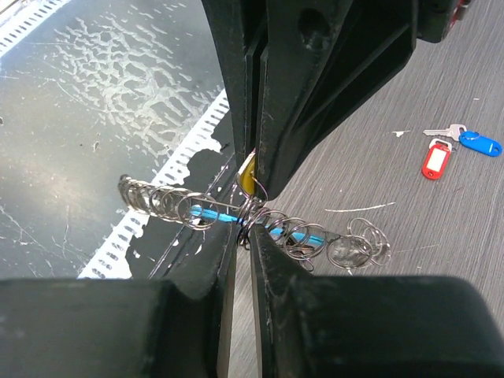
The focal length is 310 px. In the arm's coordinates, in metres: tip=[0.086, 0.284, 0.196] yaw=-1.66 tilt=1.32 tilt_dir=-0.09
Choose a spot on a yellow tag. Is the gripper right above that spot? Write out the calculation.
Yellow tag: pixel (246, 176)
Spot straight below the gripper: (244, 288)
Offset right in the picture ≈ 0.001 m
Offset up in the picture ≈ 0.009 m
Picture right, in the arm's axes = (cos(yaw), sin(yaw)) = (cos(-1.66), sin(-1.66)) = (-0.089, -0.996)
Picture up, in the arm's axes = (-sin(yaw), cos(yaw)) = (0.996, -0.089)
Move = offset right × picture right + offset up × picture up = 0.001 × (-0.089, -0.996) + 0.009 × (0.996, -0.089) = (0.009, -0.002) m
New position = tip + move = (0.086, 0.284) + (0.009, -0.002) = (0.095, 0.282) m
Length of the move = √(0.009² + (-0.002)²) = 0.009 m
Lined up (within 0.02 m)? 0.009 < 0.02, so yes
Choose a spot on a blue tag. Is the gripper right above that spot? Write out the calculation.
Blue tag: pixel (479, 143)
Spot straight below the gripper: (244, 288)
Offset right in the picture ≈ 0.284 m
Offset up in the picture ≈ 0.165 m
Picture right, in the arm's axes = (cos(yaw), sin(yaw)) = (cos(-1.66), sin(-1.66)) = (-0.089, -0.996)
Picture up, in the arm's axes = (-sin(yaw), cos(yaw)) = (0.996, -0.089)
Move = offset right × picture right + offset up × picture up = 0.284 × (-0.089, -0.996) + 0.165 × (0.996, -0.089) = (0.139, -0.298) m
New position = tip + move = (0.086, 0.284) + (0.139, -0.298) = (0.225, -0.014) m
Length of the move = √(0.139² + (-0.298)²) = 0.329 m
Lined up (within 0.02 m)? 0.329 ≥ 0.02, so no
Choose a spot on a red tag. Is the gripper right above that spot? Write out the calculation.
Red tag: pixel (433, 160)
Spot straight below the gripper: (244, 288)
Offset right in the picture ≈ 0.223 m
Offset up in the picture ≈ 0.142 m
Picture right, in the arm's axes = (cos(yaw), sin(yaw)) = (cos(-1.66), sin(-1.66)) = (-0.089, -0.996)
Picture up, in the arm's axes = (-sin(yaw), cos(yaw)) = (0.996, -0.089)
Move = offset right × picture right + offset up × picture up = 0.223 × (-0.089, -0.996) + 0.142 × (0.996, -0.089) = (0.122, -0.235) m
New position = tip + move = (0.086, 0.284) + (0.122, -0.235) = (0.208, 0.049) m
Length of the move = √(0.122² + (-0.235)²) = 0.265 m
Lined up (within 0.02 m)? 0.265 ≥ 0.02, so no
